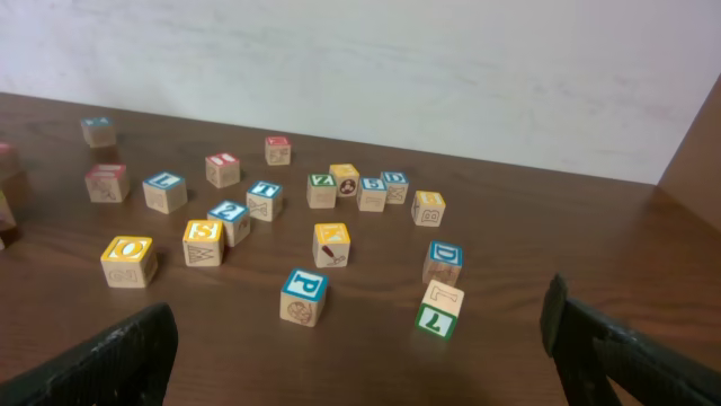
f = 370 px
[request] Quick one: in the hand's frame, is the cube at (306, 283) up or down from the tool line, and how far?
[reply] Down: 4.2 inches
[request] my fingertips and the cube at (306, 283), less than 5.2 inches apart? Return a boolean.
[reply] False
